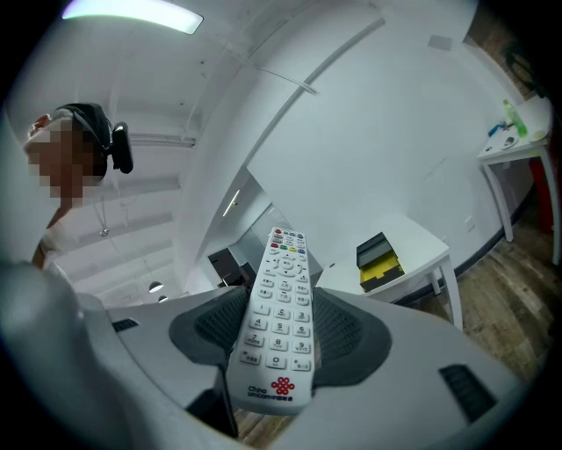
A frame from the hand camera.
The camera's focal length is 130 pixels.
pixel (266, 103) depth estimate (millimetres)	1045
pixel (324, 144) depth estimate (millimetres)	951
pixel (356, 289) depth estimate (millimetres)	560
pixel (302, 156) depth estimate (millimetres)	1076
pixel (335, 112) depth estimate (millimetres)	829
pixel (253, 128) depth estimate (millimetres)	1200
